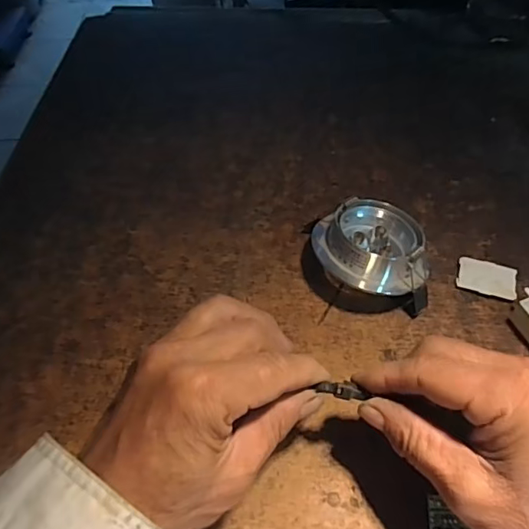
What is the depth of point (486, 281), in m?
0.361
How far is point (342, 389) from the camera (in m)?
0.271
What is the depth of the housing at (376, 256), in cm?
35.8
